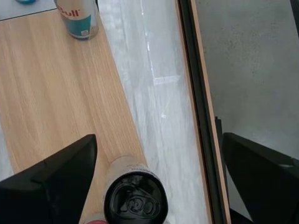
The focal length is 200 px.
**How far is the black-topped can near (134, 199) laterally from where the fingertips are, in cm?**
left 1.4 centimeters

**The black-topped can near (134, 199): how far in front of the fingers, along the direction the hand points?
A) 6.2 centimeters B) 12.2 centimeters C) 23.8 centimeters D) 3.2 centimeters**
D

